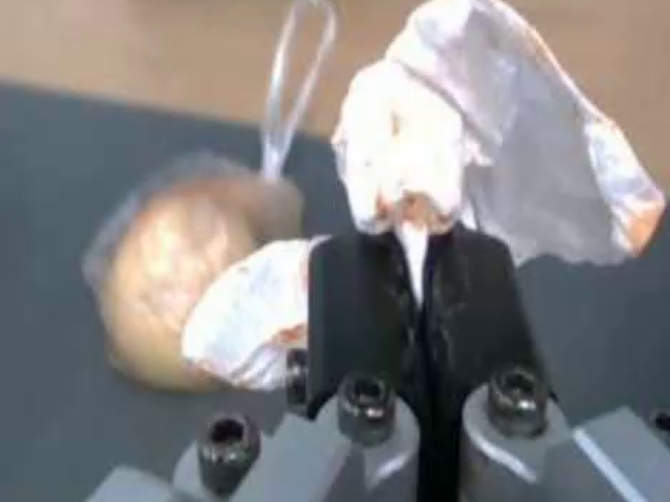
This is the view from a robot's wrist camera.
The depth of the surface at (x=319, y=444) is 8.3 centimeters.
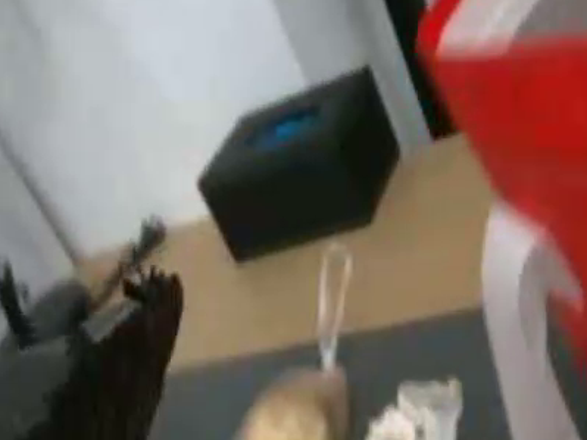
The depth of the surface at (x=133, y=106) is 106.8 centimeters.
